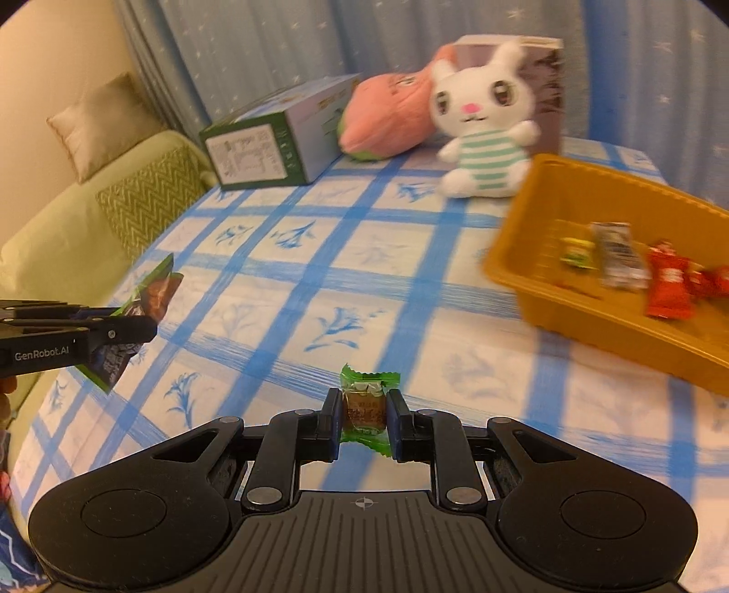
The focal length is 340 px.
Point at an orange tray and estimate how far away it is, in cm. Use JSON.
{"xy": [591, 314], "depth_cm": 18.5}
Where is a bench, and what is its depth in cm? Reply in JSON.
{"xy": [282, 291], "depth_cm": 34.6}
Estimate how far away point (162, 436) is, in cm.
26.1
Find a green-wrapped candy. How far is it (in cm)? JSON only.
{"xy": [367, 402], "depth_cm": 13.2}
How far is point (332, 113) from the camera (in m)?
0.502
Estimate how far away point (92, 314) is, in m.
0.187
